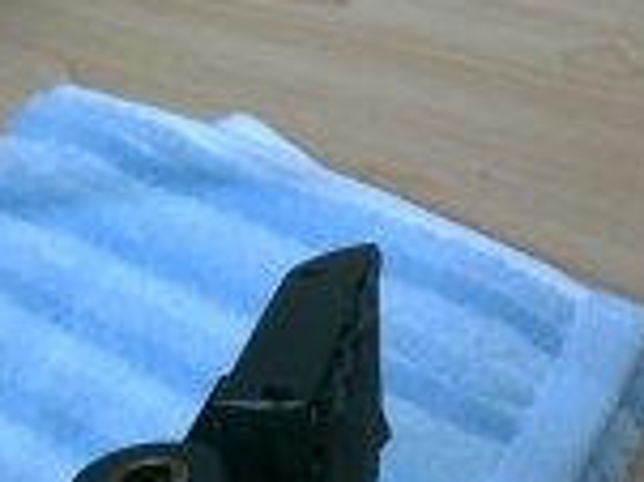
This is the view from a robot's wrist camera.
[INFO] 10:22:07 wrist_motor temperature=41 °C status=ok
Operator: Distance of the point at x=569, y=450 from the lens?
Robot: about 5.5 in
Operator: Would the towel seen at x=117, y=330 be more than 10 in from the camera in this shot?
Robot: no
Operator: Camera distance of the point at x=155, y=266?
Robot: about 7.4 in
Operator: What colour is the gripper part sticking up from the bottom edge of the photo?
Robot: Black
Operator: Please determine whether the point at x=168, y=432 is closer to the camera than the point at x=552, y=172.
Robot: yes
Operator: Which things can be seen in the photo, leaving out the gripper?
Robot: A striped towel and a wood-grain surface
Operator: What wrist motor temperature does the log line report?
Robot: 41 °C
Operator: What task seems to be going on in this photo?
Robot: The gripper seems to be reaching over a towel, perhaps to pick it up or fold it.
